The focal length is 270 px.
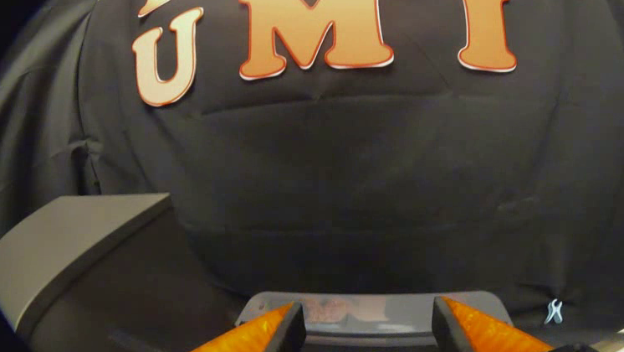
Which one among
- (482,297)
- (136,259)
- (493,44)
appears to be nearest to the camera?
(136,259)

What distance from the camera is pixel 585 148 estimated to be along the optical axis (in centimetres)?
50.1

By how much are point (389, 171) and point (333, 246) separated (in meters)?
0.30

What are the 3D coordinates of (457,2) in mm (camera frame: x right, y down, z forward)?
(325, -516, 482)

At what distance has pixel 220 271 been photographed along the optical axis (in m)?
0.91

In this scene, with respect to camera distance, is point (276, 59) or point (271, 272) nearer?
point (276, 59)

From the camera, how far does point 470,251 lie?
68.6cm

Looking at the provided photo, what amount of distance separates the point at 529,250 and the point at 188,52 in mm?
1271

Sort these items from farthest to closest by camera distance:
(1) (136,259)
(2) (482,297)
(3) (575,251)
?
(3) (575,251) > (2) (482,297) > (1) (136,259)

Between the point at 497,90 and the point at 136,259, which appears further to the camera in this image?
the point at 497,90

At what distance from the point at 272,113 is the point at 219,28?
33.8 cm

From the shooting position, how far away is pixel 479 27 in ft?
1.61

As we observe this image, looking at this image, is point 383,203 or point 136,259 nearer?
point 136,259

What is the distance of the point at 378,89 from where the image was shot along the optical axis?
1.979 feet

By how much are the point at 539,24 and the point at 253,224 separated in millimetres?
1067

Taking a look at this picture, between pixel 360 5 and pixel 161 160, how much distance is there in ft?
2.54

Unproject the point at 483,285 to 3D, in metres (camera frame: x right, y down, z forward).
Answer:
(0.563, 0.420, 0.717)

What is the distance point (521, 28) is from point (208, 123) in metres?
0.90

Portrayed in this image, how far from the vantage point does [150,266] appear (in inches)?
9.95

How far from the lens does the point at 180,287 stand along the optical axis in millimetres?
287

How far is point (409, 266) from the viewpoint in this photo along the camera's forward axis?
2.404 ft

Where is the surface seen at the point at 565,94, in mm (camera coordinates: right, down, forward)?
(665, -288, 477)

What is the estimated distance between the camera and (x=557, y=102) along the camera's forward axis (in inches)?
19.42
